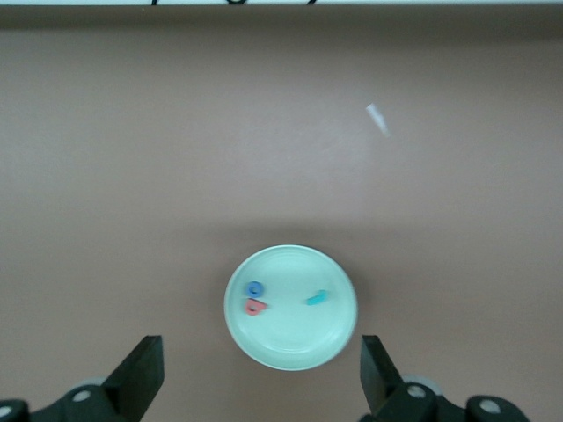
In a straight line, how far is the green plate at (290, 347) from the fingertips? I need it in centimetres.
40.4 cm

